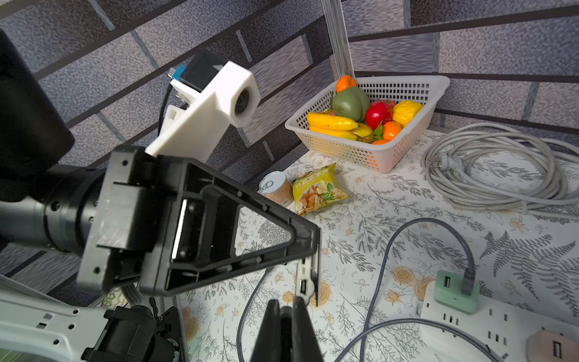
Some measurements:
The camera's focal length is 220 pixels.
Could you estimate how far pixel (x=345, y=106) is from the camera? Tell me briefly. 59.9 centimetres.
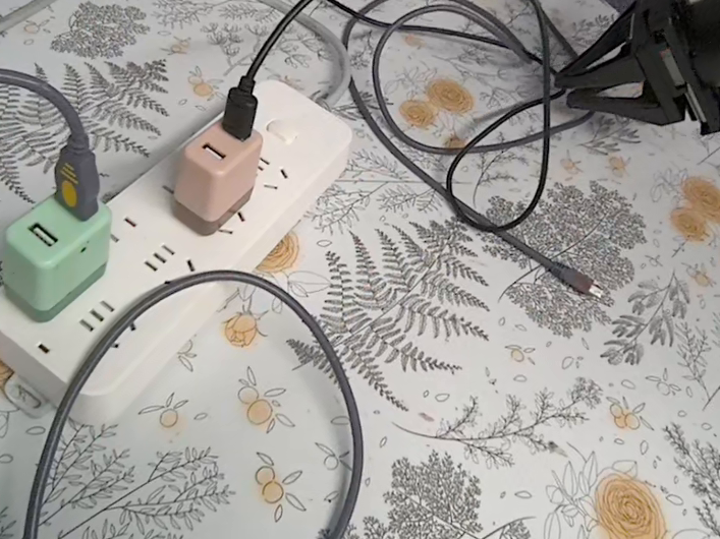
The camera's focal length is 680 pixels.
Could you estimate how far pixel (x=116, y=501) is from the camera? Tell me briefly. 30.5 centimetres.
